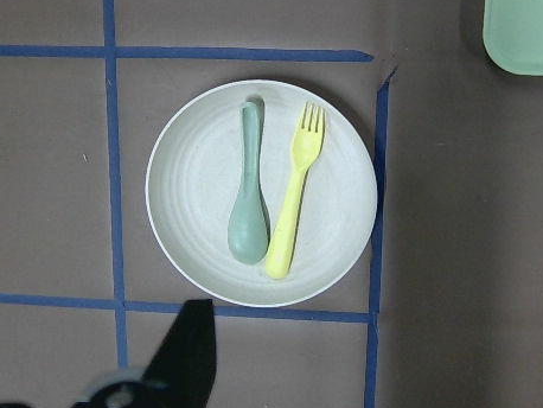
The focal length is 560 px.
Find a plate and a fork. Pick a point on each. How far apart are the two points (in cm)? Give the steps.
Plate: at (186, 199), depth ≈ 50.3 cm
Fork: at (293, 195), depth ≈ 48.5 cm
Offset in the image plane ≈ 9.8 cm
Depth offset = 50.3 - 48.5 = 1.8 cm
Distance = sqrt(offset in the image plane^2 + depth offset^2) = sqrt(9.8^2 + 1.8^2) = 10.0 cm
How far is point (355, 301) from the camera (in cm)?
50.6
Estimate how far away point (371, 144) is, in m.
0.484
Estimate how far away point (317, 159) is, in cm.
48.8
